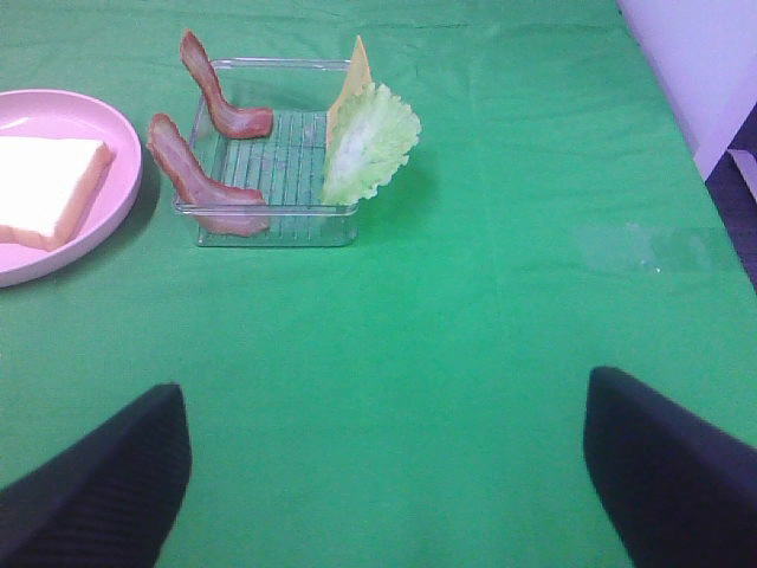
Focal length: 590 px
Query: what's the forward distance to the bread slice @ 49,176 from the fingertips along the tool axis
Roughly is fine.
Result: 34 centimeters.
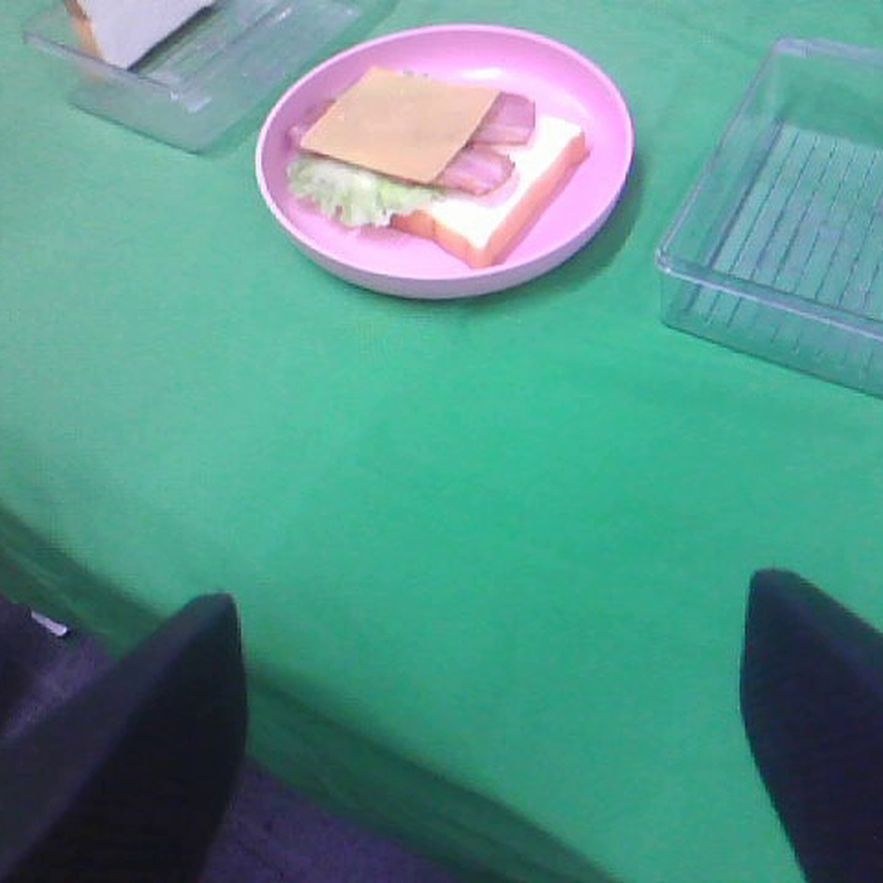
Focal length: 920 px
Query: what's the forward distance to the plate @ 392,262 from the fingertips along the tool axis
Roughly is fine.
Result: 38 centimeters.
